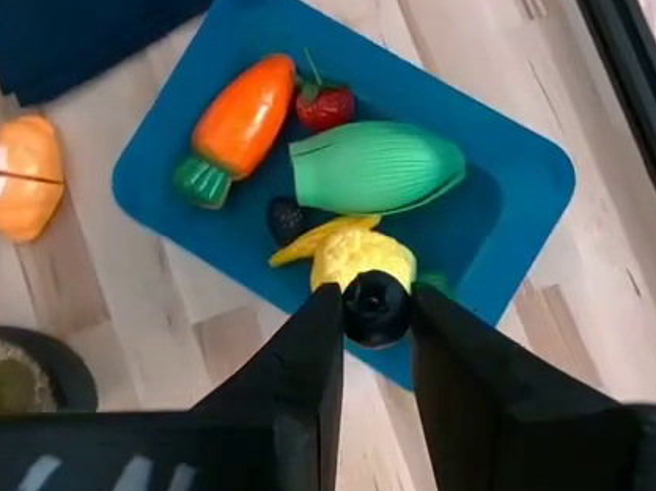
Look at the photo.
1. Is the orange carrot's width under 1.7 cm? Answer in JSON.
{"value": false}
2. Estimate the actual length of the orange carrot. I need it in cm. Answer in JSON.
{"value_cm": 9.1}
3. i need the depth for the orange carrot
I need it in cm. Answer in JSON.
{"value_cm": 26.4}
